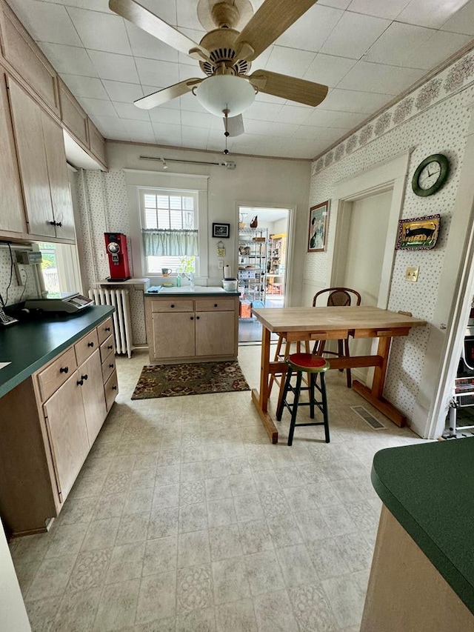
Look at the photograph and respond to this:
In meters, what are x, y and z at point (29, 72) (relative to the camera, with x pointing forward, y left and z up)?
(1.60, 1.31, 1.54)

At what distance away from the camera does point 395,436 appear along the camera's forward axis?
2.04m

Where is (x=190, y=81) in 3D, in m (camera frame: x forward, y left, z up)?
(1.45, 0.26, 1.34)

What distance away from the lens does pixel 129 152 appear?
314 cm

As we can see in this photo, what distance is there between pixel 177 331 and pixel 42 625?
2333mm

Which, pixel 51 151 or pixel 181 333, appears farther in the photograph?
pixel 181 333

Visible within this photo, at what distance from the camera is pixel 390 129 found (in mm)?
2256

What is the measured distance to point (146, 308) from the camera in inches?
117

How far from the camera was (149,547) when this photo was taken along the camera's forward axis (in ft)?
4.05

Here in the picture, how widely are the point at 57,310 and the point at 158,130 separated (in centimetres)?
224

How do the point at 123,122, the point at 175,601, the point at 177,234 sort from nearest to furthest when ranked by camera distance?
the point at 175,601
the point at 123,122
the point at 177,234

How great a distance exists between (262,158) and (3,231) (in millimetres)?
3146

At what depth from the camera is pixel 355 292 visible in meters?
2.73

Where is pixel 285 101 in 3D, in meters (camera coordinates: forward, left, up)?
(2.21, -0.42, 1.88)

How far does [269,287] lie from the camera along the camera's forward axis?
802 centimetres

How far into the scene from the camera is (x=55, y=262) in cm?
290

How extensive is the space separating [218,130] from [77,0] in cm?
156

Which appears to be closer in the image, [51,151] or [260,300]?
[51,151]

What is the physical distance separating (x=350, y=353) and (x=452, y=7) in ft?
9.17

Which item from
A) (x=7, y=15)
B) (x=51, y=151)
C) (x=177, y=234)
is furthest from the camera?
(x=177, y=234)

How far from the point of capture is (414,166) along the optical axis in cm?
205

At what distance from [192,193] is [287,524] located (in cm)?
359
